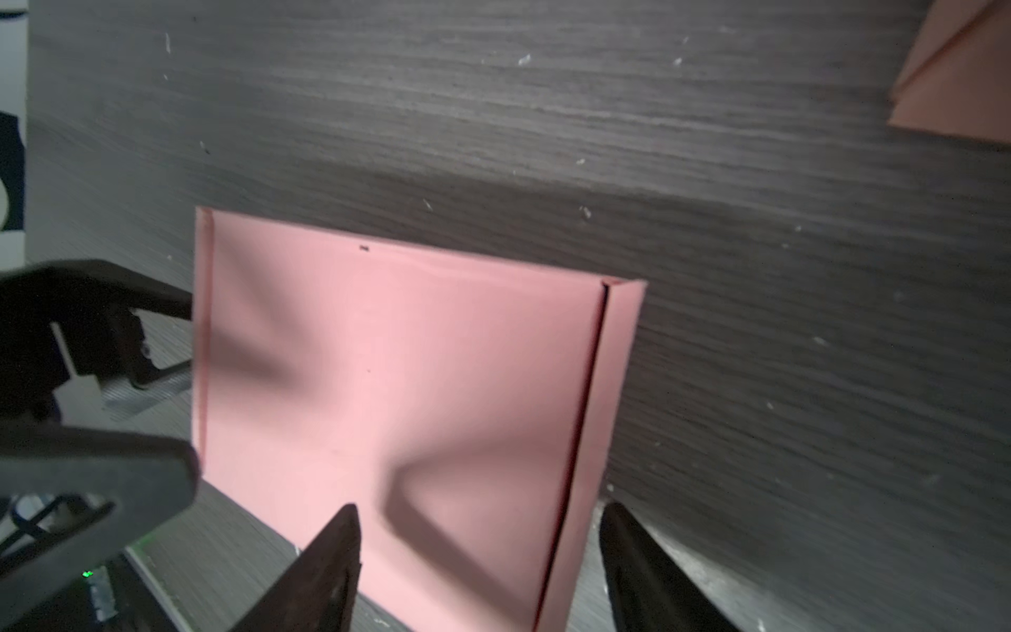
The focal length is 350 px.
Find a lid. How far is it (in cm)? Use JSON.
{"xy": [394, 372], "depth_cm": 9.8}
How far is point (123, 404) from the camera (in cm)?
16.3
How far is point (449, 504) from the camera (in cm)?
9.2
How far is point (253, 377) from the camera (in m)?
0.125
